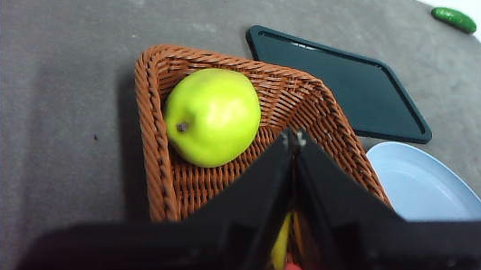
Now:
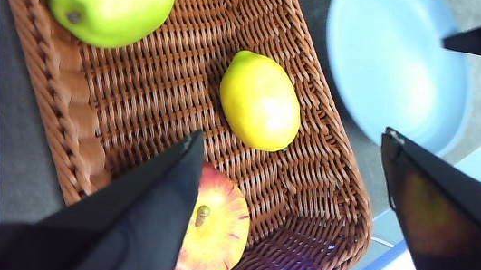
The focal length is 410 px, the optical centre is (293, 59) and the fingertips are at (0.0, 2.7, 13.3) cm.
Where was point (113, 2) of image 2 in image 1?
[217, 114]
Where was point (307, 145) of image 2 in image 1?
out of view
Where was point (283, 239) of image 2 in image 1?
out of view
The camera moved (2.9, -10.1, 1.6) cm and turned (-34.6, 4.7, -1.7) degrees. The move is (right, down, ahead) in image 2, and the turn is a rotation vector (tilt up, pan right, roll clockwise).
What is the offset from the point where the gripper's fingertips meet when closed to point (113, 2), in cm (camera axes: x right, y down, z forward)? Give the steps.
In image 1: (217, 114)
Lens distortion: small
With the camera's turn undone = (217, 114) rotated by (34.6, -4.7, 1.7) degrees = (172, -155)
Shift in y = -155 − 2 = -157 px
Pixels from centre = -155 − 59 = -214 px
Depth = (focal length × move down − pixels from centre × move ahead) ÷ shift = (410 × (-10.1) − (-214) × 1.6) ÷ (-157) = (-4141 − (-342.4)) ÷ (-157) = -3798.6 ÷ (-157) = 24.2 cm
Right of the camera = (x − centre x) × depth ÷ focal length = (113 − 293) × 24.2 ÷ 410 = -10.6 cm
Down from the camera = (y − centre y) × depth ÷ focal length = (2 − 59) × 24.2 ÷ 410 = -3.4 cm
Offset = (right, down, depth) − fingertips = (-10.6, -3.4, 24.2) − (0.0, 2.7, 13.3) = (-10.6, -6.1, 10.9) cm
Is that point where the fingertips would close? no
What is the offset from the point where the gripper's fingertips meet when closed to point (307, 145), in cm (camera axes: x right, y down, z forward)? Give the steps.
In image 1: out of view, so can't triangulate
Estimated depth ≈ 33.5 cm
Right of the camera = (x − centre x) × depth ÷ focal length = (307 − 293) × 33.5 ÷ 410 = 1.1 cm
Down from the camera = (y − centre y) × depth ÷ focal length = (145 − 59) × 33.5 ÷ 410 = 7.0 cm
Offset = (right, down, depth) − fingertips = (1.1, 7.0, 33.5) − (0.0, 2.7, 13.3) = (1.1, 4.3, 20.2) cm
Is that point where the fingertips would close? no
